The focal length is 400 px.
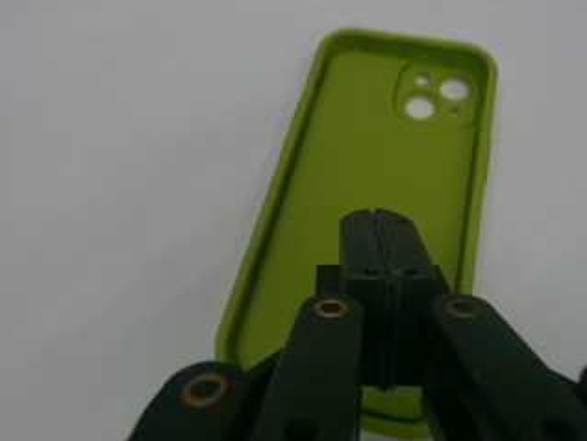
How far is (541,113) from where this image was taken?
15.8cm

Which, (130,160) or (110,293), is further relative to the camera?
(130,160)

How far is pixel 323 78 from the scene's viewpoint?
0.18 meters

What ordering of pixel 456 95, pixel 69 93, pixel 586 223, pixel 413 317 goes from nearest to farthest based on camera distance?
pixel 413 317 → pixel 586 223 → pixel 456 95 → pixel 69 93

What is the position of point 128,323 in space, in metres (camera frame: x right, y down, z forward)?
(-0.057, 0.036, 0.147)

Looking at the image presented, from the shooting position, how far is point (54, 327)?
0.494ft

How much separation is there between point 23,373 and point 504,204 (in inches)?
7.11

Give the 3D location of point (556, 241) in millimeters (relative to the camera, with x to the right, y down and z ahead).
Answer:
(95, 8, 136)

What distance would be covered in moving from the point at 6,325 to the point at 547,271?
0.634 ft

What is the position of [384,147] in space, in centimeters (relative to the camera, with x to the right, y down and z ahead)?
(3.7, -3.0, 16.1)

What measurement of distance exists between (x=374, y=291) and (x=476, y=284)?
0.253ft

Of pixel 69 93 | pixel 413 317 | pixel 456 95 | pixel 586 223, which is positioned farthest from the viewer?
pixel 69 93

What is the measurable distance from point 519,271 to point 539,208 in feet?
0.09

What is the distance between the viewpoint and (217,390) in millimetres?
56

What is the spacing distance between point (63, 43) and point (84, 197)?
95mm

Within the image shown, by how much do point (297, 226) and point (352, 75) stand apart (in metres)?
0.08

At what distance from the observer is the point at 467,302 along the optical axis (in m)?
0.07

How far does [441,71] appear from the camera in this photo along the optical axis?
171mm

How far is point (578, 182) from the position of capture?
144 millimetres

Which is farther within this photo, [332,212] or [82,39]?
[82,39]

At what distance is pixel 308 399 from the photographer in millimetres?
50

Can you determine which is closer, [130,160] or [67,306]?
[67,306]

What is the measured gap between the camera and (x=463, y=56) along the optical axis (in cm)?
16.6
